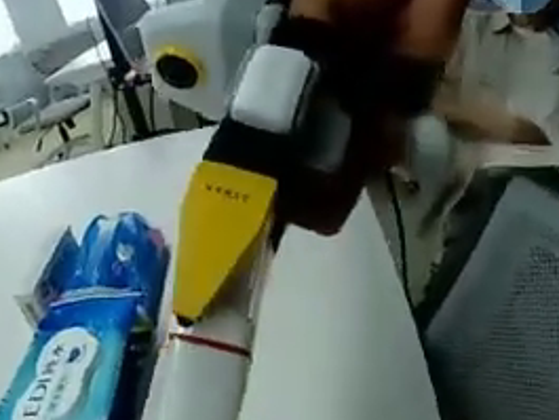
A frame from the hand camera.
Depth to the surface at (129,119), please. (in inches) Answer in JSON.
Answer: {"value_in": 41.3}
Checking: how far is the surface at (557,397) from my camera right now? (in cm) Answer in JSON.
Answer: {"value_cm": 21.0}
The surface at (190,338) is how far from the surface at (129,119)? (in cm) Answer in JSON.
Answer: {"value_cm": 101.8}
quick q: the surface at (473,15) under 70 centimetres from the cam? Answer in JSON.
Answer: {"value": false}
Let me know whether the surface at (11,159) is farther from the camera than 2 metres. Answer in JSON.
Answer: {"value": true}
